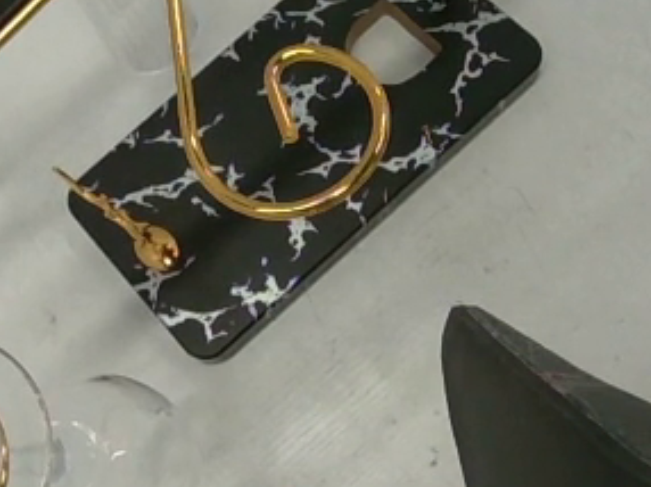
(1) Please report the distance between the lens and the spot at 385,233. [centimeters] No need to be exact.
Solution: 51 cm.
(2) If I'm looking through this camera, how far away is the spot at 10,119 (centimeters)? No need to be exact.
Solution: It's 56 cm away.
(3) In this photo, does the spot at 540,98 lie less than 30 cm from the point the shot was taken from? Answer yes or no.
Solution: No.
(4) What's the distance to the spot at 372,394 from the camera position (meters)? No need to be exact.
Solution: Close to 0.48 m.
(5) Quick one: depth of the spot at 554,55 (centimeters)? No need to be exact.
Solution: Maybe 52 cm.
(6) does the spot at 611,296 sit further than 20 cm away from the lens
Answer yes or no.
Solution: Yes.
